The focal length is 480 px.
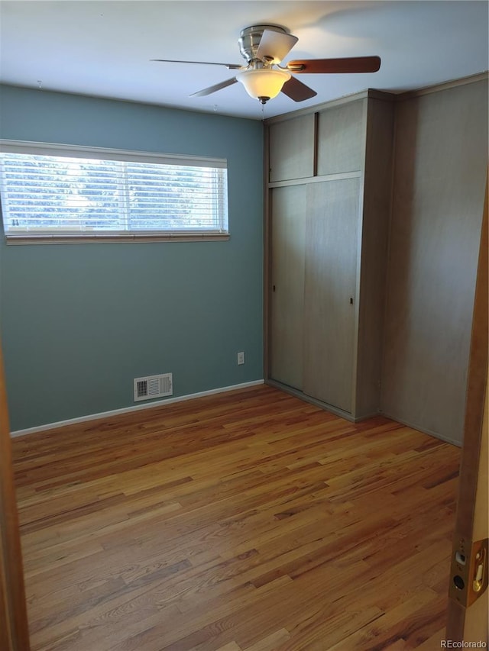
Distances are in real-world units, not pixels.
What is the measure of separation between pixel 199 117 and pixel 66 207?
136cm

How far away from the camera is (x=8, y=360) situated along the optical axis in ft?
11.4

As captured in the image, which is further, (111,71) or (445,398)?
(445,398)

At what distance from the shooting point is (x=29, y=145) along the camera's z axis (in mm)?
3354

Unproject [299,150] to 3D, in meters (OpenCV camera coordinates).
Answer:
(0.47, -1.47, 4.02)

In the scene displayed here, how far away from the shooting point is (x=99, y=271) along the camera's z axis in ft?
12.3

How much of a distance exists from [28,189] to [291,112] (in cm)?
218

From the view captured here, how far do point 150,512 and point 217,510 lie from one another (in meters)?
0.37

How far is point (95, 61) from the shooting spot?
2.73 metres

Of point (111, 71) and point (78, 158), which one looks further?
point (78, 158)

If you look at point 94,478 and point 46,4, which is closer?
point 46,4

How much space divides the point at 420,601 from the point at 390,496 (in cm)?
80

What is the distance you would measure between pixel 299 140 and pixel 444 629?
349cm

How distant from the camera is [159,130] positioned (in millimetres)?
3854

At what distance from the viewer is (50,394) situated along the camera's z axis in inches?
145

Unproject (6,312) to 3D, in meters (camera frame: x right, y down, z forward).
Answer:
(-1.70, -0.09, 3.42)

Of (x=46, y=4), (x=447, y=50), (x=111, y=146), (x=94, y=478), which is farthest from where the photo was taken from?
(x=111, y=146)

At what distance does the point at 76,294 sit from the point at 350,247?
2.14m

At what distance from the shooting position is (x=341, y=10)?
6.82 feet

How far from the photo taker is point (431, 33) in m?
2.32

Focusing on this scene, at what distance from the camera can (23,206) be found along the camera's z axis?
3395 millimetres

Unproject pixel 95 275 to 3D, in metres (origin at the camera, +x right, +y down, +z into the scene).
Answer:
(-1.16, -0.39, 3.73)

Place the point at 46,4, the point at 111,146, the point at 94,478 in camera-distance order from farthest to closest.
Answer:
the point at 111,146, the point at 94,478, the point at 46,4
